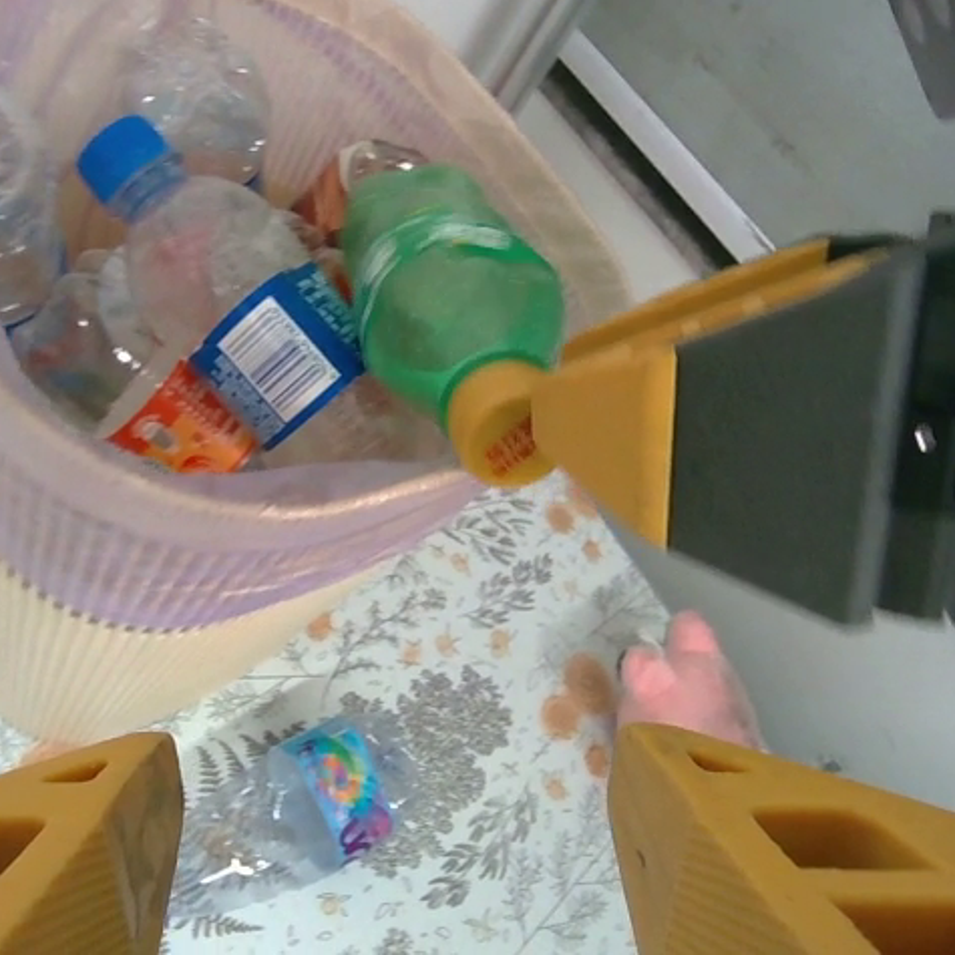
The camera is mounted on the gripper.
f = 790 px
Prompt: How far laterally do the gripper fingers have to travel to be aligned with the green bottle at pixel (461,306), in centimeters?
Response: right: 1.8 cm

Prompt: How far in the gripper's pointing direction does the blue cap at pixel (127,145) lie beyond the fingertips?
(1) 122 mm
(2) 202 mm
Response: (2) 202 mm

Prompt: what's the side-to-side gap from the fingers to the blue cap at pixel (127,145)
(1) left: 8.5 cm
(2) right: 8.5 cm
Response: (1) left: 8.5 cm

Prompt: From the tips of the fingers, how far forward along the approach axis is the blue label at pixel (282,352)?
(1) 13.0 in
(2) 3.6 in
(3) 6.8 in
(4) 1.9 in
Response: (3) 6.8 in

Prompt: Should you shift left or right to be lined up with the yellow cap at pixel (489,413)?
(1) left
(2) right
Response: (2) right

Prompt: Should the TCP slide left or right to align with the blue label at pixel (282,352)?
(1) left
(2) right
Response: (1) left

